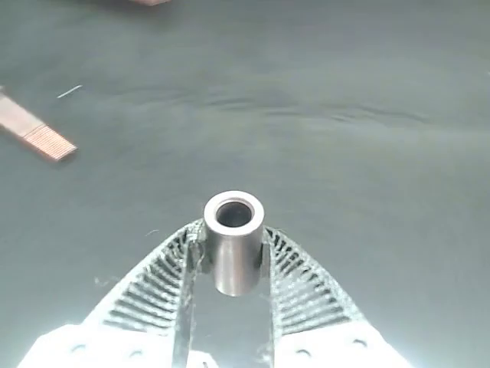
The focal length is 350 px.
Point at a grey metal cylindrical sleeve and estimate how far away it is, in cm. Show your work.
Position in the image: (233, 245)
Edge pixels: (205, 242), (262, 244)
Size in the image = sqrt((262 - 205)^2 + (244 - 242)^2) = 57 px
Actual size ≈ 1.9 cm
Depth = focal length * actual size / size in the image = 350 * 1.9 / 57 = 11.7 cm
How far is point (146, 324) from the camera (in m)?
0.08
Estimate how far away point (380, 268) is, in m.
0.32
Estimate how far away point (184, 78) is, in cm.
30.9
